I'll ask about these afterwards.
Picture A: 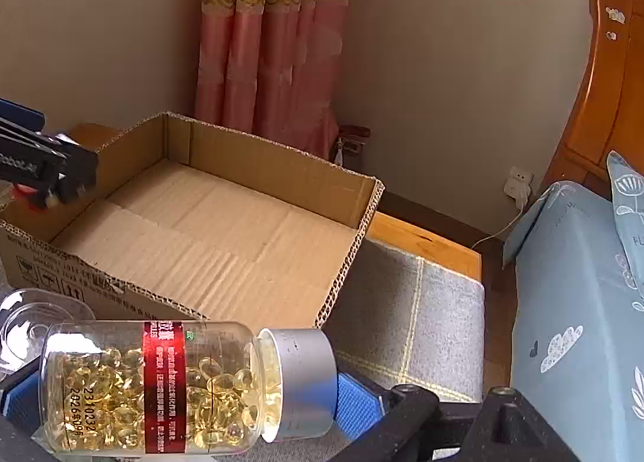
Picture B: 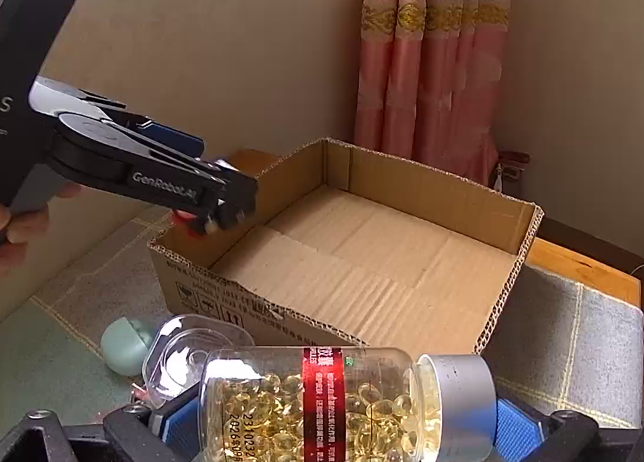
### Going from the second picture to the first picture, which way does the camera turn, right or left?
right

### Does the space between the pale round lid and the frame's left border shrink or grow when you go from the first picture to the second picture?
grow

